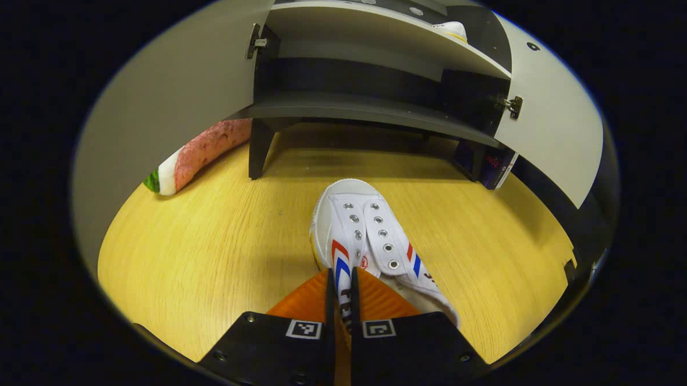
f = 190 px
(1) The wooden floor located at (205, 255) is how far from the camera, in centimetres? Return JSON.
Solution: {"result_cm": 16.9}
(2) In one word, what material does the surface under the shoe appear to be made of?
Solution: Wood
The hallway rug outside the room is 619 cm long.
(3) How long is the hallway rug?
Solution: 619 cm
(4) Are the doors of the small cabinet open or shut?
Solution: They are open
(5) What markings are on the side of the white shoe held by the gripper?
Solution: It has slanted red and blue stripes on its side.
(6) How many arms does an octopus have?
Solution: Eight arms
